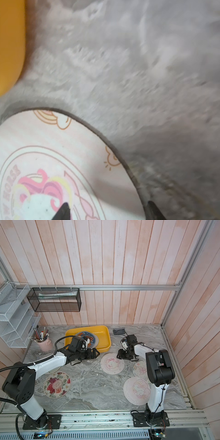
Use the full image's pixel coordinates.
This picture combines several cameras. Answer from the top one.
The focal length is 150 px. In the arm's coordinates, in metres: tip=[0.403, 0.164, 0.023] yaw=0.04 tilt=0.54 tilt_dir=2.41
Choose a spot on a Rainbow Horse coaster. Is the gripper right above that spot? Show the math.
Rainbow Horse coaster: at (46, 169)
Where the gripper would land: (117, 202)
Error right in the picture ~ -0.063 m
Error up in the picture ~ 0.012 m
Picture right, in the arm's axes = (cos(yaw), sin(yaw)) = (cos(0.04), sin(0.04)) = (0.999, 0.040)
Picture up, in the arm's axes = (-sin(yaw), cos(yaw)) = (-0.040, 0.999)
Move = error right * picture right + error up * picture up = -0.063 * (0.999, 0.040) + 0.012 * (-0.040, 0.999) = (-0.063, 0.009) m
New position = tip + move = (0.403, 0.164) + (-0.063, 0.009) = (0.340, 0.173) m
Length of the move = sqrt((-0.063)**2 + 0.009**2) = 0.064 m
Lined up (within 0.02 m)? 0.064 >= 0.02, so no
